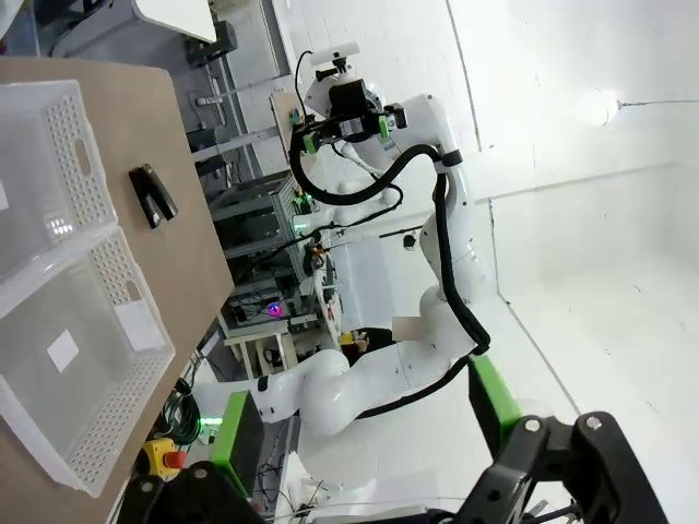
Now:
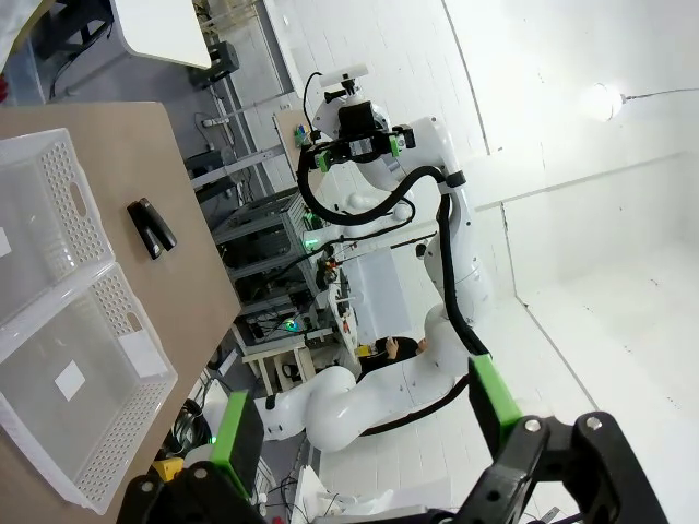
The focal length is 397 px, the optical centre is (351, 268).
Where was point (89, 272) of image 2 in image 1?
[88, 235]
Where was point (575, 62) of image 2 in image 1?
[572, 66]
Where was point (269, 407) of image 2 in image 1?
[261, 389]
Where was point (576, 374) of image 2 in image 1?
[555, 374]
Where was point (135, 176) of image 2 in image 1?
[138, 141]
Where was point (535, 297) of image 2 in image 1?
[517, 295]
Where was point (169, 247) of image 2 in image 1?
[170, 216]
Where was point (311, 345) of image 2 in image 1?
[294, 331]
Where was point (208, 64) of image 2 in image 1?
[212, 39]
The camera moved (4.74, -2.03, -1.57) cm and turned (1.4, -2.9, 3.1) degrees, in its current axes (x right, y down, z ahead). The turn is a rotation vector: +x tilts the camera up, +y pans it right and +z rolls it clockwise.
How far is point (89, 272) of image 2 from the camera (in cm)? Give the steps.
Same point in image 1: (88, 235)
Lens distortion: too large to triangulate
Depth by eye ≈ 46.3 cm
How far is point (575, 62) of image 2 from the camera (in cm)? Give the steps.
Same point in image 1: (572, 66)
Lens distortion: too large to triangulate
Depth by eye ≈ 327.9 cm
